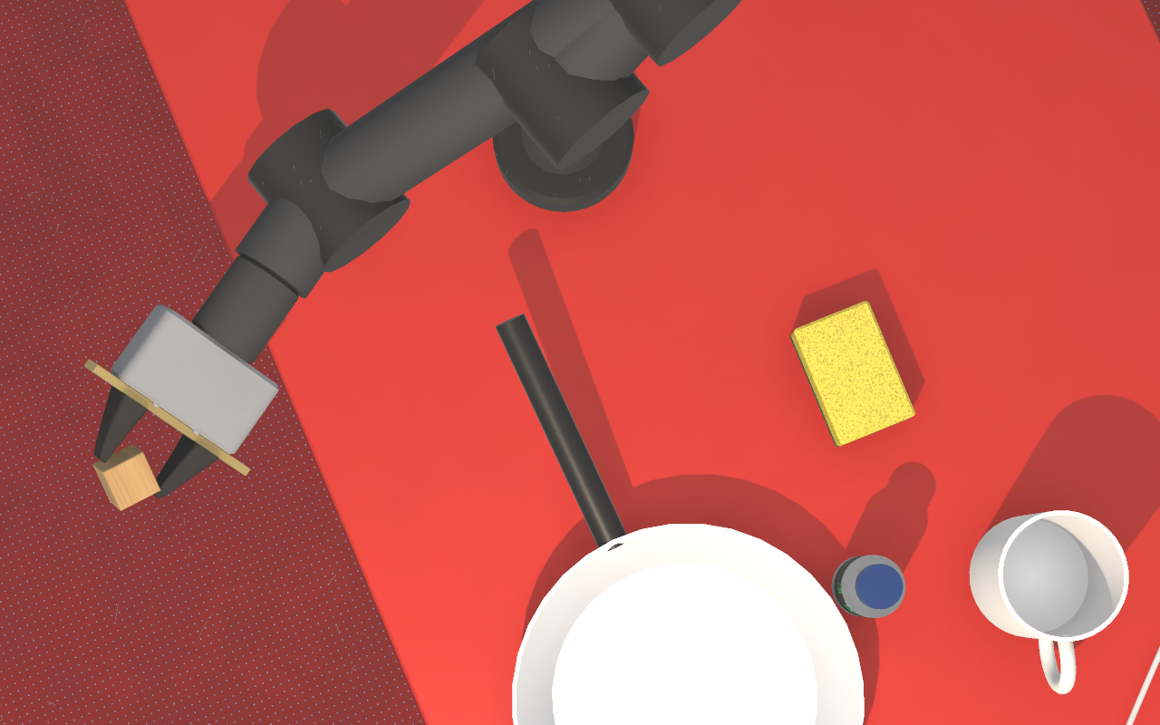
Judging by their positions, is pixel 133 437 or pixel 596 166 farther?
pixel 133 437

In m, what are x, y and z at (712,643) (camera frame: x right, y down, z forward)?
(0.093, 0.197, 1.427)

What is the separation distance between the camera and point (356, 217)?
1355 mm

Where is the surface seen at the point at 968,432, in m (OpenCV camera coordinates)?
(0.276, 0.050, 1.448)

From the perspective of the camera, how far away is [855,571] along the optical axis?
4.484 feet

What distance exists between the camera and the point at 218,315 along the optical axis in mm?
1355

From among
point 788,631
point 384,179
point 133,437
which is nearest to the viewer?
point 384,179

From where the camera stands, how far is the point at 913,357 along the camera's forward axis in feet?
4.768

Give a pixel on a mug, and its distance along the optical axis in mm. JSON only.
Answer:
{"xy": [1050, 583], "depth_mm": 1432}

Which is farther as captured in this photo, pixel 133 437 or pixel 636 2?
pixel 133 437

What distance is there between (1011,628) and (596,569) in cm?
28.6

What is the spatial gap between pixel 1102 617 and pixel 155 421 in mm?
1116

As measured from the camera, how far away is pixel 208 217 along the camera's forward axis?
2154 mm

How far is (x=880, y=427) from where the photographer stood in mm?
1418

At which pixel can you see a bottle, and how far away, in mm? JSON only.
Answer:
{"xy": [868, 586], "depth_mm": 1347}

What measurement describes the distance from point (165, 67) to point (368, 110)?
0.495 feet

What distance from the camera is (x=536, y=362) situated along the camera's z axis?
138.3 cm

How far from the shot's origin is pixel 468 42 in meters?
1.478

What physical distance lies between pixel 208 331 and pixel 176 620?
0.826 metres
